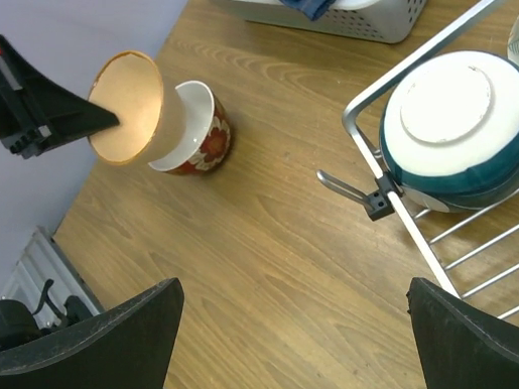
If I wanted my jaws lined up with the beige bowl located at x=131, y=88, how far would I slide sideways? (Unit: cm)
17.7 cm left
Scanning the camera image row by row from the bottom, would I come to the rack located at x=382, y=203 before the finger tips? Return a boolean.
false
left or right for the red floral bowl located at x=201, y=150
left
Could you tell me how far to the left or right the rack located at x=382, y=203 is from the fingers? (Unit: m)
0.065 m right
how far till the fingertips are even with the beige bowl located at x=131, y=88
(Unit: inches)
11.8 in
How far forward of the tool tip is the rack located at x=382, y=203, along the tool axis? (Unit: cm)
14.1 cm
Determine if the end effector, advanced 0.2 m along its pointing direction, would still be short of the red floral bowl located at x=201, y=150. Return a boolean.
true
